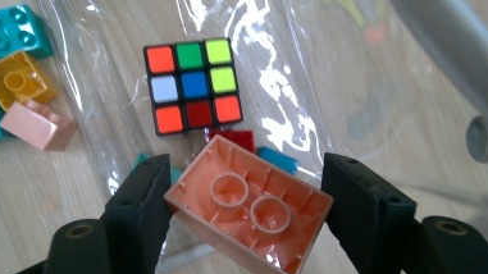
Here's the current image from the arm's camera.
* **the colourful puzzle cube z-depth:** 6.8 in
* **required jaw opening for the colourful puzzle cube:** 2.1 in
